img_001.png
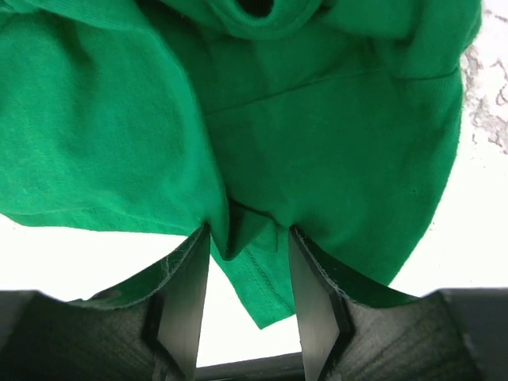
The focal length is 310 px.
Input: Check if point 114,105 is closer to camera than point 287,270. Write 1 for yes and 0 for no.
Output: 1
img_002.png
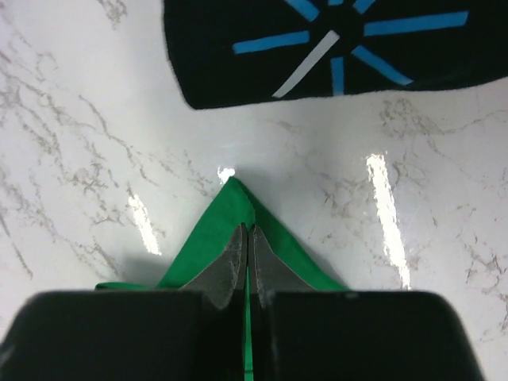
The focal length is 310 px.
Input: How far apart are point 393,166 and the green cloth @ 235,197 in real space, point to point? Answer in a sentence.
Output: It comes to 8.2 cm.
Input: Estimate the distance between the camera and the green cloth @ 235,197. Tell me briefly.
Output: About 17.2 cm from the camera.
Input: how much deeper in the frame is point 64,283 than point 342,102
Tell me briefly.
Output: About 8.1 cm further away.
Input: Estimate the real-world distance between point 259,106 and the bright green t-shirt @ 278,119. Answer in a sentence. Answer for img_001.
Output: That's roughly 0.9 cm.
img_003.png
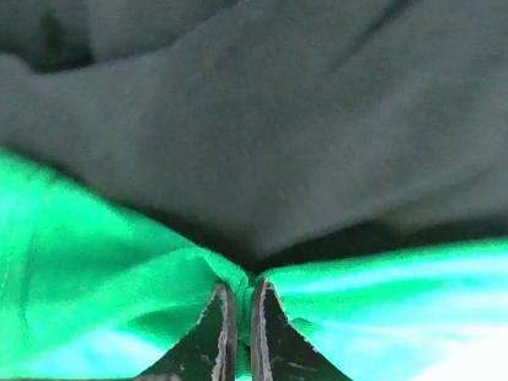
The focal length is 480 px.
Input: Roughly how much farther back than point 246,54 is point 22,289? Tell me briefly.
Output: About 2.0 cm further away.
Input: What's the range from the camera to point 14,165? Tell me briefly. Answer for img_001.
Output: 13.4 cm from the camera.
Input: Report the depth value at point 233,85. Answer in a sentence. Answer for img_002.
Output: The camera is 9.5 cm from point 233,85.
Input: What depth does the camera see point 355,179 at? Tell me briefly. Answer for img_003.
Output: Around 14.0 cm.
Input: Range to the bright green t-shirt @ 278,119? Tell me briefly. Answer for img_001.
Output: Maybe 12.3 cm.
